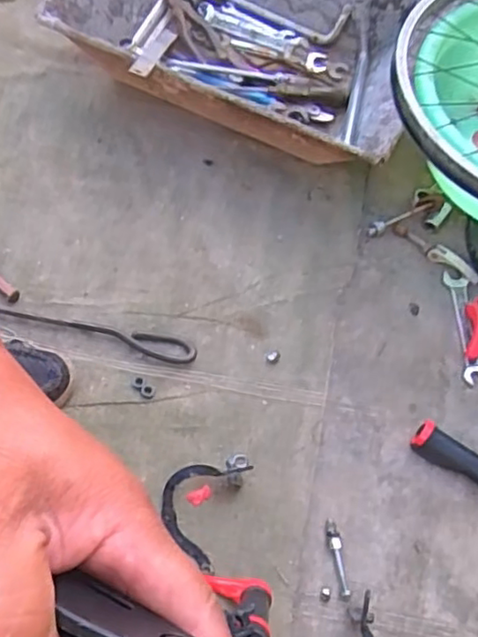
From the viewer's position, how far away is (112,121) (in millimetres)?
923

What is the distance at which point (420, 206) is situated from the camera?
0.864 m

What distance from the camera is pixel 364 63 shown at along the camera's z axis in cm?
95.9

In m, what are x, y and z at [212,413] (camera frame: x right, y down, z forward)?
(-0.032, 0.112, 0.738)

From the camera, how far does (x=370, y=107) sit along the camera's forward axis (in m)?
0.880

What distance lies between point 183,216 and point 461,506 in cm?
49.4

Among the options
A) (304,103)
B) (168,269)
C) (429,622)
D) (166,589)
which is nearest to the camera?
(166,589)

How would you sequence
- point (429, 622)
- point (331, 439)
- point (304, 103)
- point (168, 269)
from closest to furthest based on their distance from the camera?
point (429, 622)
point (331, 439)
point (168, 269)
point (304, 103)

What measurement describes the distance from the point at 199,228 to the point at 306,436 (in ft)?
1.014

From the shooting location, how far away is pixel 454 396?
2.546 ft

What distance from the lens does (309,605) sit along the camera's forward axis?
655mm

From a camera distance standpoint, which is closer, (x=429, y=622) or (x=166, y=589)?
(x=166, y=589)

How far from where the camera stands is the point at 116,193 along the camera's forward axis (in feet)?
2.823

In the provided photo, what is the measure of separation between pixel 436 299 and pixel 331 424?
0.215 metres

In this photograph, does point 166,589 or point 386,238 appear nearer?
point 166,589

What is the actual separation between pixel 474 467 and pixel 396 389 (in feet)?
0.396

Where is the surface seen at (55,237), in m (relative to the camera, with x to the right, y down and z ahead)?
(-0.236, -0.101, 0.813)

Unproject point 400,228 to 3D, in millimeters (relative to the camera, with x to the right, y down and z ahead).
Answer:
(204, -112, 859)

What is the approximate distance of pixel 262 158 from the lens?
2.969ft

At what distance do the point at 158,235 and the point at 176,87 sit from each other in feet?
0.630

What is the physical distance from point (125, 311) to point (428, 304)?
0.376 metres

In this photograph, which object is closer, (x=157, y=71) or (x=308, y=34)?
(x=157, y=71)

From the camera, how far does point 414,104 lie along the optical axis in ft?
2.475
